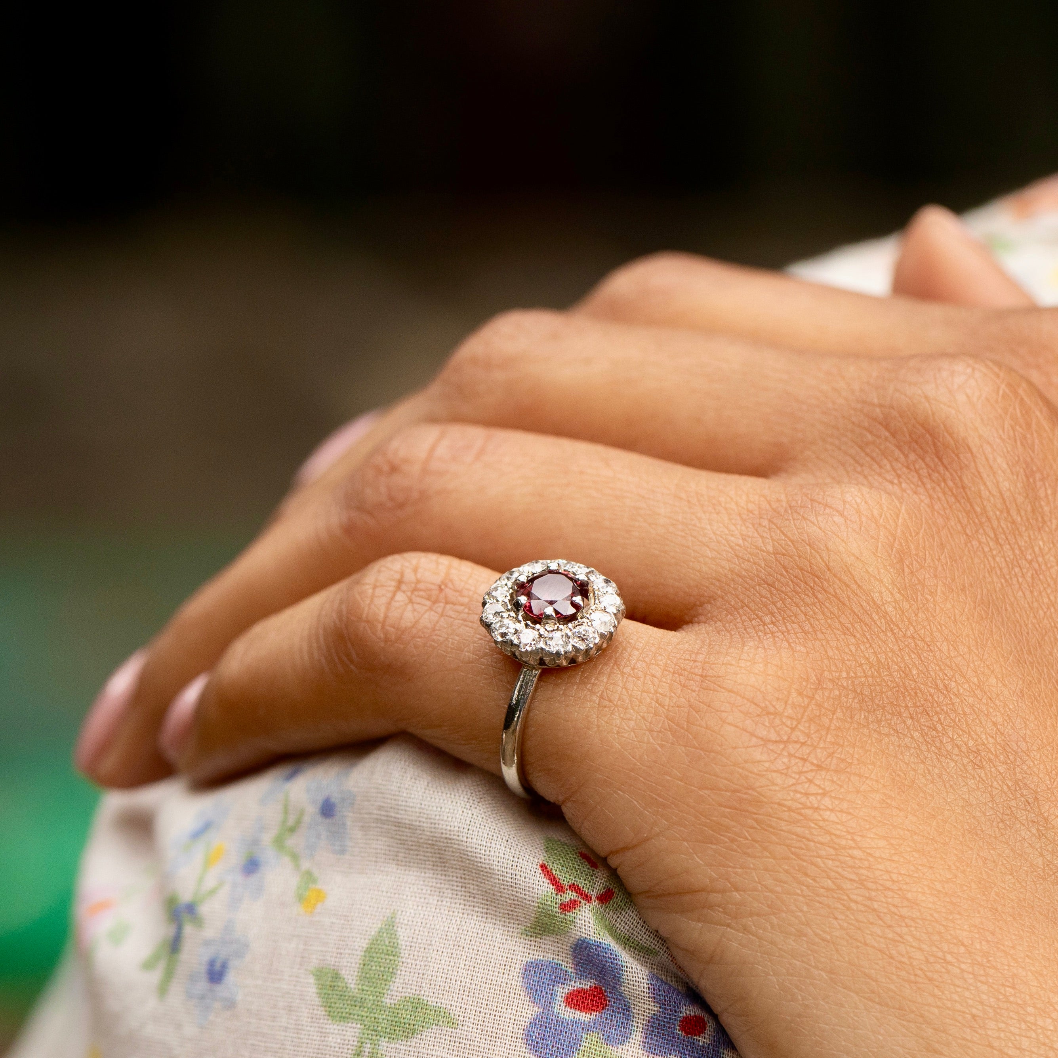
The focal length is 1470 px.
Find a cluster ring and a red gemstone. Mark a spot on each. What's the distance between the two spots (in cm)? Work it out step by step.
Cluster ring: pixel (545, 635), depth ~ 12.0 cm
Red gemstone: pixel (552, 597), depth ~ 12.2 cm
Offset in the image plane ~ 0.3 cm
Depth offset = 12.2 - 12.0 = 0.2 cm
Total distance = sqrt(offset in the image plane**2 + depth offset**2) = sqrt(0.3**2 + 0.2**2) = 0.4 cm
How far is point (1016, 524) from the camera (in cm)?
12.8
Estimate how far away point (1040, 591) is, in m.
0.127
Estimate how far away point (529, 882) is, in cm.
12.2
